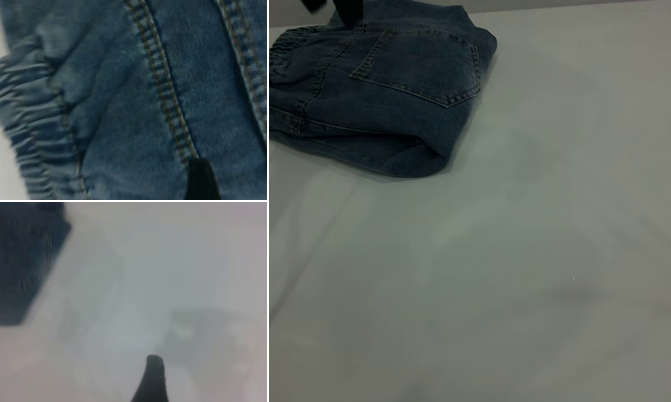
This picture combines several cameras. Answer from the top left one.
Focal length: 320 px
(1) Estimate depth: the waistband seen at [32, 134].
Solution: around 22.7 cm
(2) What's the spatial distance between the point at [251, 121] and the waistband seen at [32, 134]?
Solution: around 14.9 cm
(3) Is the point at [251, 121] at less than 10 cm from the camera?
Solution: no
